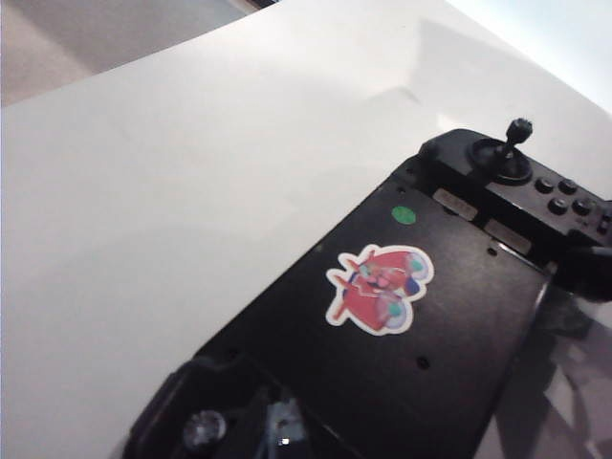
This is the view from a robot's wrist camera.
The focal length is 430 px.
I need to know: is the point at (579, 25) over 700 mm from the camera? No
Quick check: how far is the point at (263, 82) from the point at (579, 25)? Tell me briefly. Between the point at (263, 82) and the point at (579, 25), the distance is 304 mm.
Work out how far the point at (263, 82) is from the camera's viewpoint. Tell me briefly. The point at (263, 82) appears at a camera distance of 245 mm.
